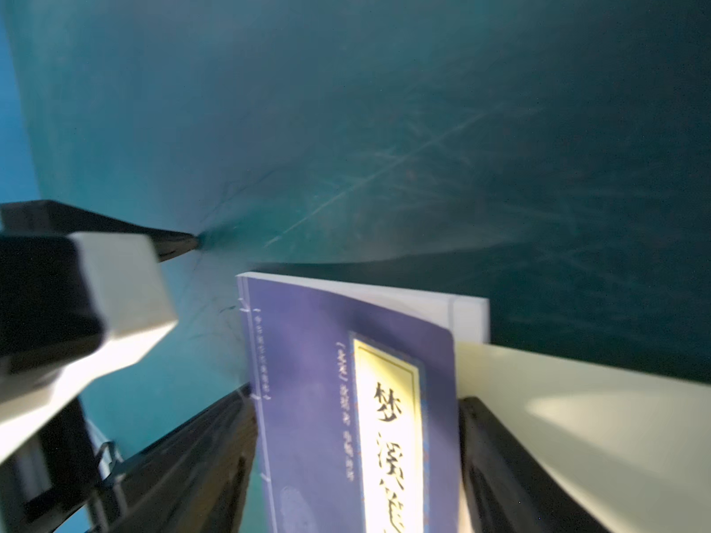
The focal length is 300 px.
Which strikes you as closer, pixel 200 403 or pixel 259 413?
pixel 259 413

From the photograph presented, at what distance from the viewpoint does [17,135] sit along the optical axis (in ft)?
1.427

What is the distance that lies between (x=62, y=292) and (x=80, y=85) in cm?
32.0

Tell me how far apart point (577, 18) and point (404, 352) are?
0.330 ft

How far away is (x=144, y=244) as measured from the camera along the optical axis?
0.296 ft

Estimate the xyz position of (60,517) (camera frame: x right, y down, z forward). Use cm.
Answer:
(-11.8, 9.4, 11.7)

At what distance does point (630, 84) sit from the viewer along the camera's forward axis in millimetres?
74

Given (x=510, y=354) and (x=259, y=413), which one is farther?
(x=259, y=413)

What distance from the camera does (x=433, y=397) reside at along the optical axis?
4.01 inches

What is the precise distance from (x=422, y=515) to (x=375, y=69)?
0.500ft

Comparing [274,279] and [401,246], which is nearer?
[401,246]

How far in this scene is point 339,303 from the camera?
0.407ft

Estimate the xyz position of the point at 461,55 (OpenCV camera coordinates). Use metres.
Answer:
(0.032, -0.061, 0.092)

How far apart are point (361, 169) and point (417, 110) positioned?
28 millimetres

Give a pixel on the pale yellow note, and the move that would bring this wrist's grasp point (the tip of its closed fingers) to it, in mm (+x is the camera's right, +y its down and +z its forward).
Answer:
(613, 438), offset (74, -4, -10)

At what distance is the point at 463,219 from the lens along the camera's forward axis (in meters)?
0.099

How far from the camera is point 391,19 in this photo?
0.331 feet

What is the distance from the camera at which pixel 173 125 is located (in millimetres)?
186
